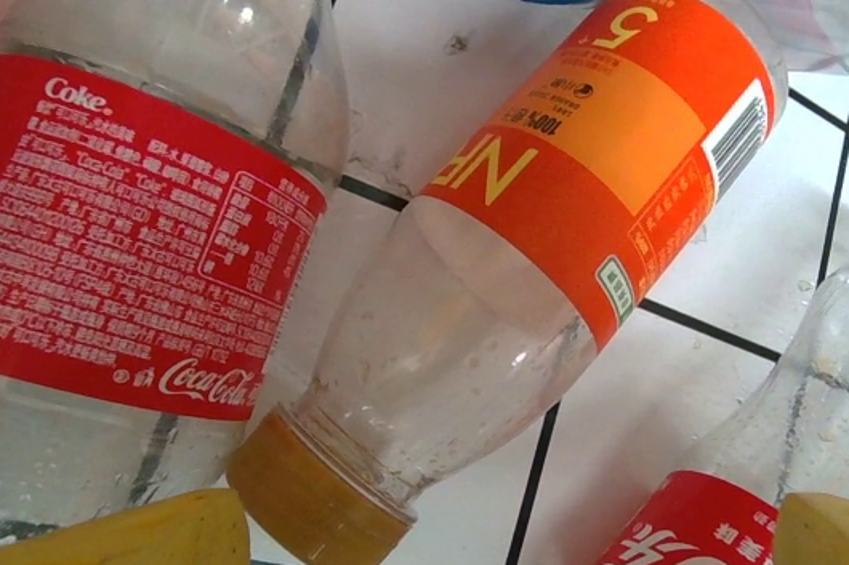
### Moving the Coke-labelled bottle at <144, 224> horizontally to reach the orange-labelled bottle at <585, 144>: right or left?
right

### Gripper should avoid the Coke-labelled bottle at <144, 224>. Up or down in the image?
down

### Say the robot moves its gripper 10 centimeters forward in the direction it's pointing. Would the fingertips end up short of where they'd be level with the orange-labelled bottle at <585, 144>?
no

